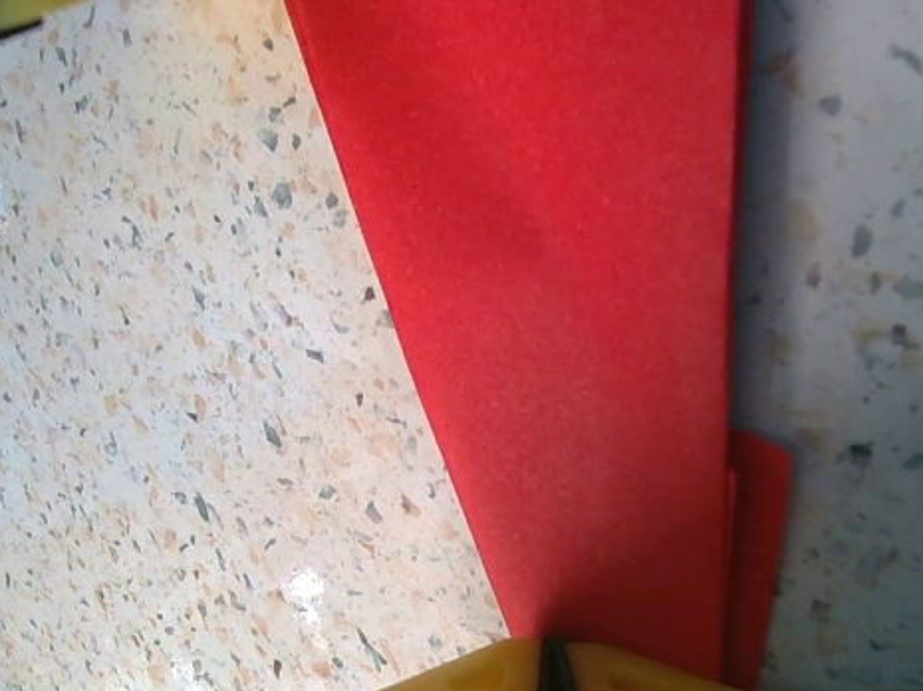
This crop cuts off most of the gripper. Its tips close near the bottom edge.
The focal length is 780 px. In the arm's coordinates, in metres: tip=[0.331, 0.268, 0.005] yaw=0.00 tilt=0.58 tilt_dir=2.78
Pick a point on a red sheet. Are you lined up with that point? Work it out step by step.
Red sheet: pixel (527, 64)
Spot straight below the gripper: (563, 675)
Error right in the image: about -0.001 m
Error up in the image: about 0.068 m
Image right, in the arm's axes = (cos(yaw), sin(yaw)) = (cos(0.00), sin(0.00)) = (1.000, 0.000)
Image up, in the arm's axes = (-sin(yaw), cos(yaw)) = (0.000, 1.000)
Move = error right * image right + error up * image up = -0.001 * (1.000, 0.000) + 0.068 * (0.000, 1.000) = (-0.001, 0.068) m
Goal = tip + move = (0.331, 0.268) + (-0.001, 0.068) = (0.330, 0.336) m
Distance to move = sqrt((-0.001)^2 + 0.068^2) = 0.068 m
Lined up (within 0.02 m)? 0.068 >= 0.02, so no
